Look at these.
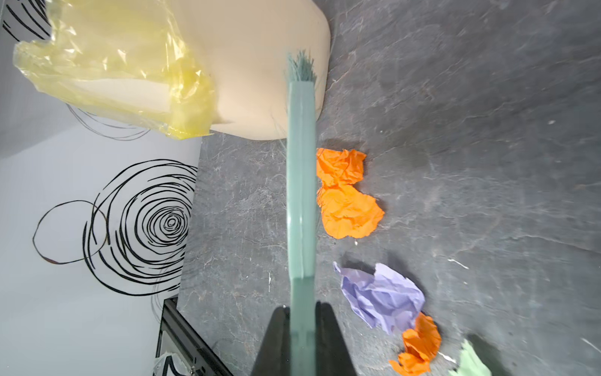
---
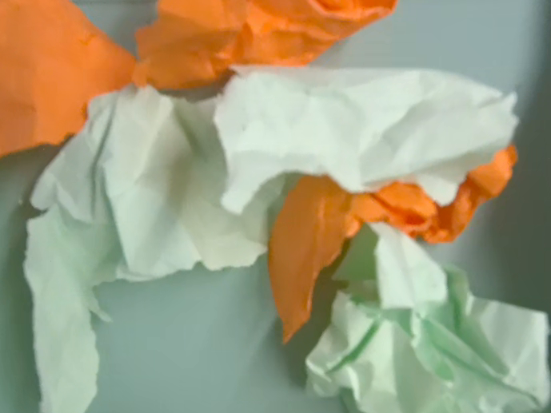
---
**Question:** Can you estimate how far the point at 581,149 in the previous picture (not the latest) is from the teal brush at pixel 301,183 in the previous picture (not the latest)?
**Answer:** 21.9 cm.

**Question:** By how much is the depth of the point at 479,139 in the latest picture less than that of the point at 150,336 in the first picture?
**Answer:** 53.4 cm.

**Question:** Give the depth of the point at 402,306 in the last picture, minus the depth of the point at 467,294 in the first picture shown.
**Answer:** -10.2 cm.

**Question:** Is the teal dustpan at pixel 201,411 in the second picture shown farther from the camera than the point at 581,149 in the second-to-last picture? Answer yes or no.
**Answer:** No.

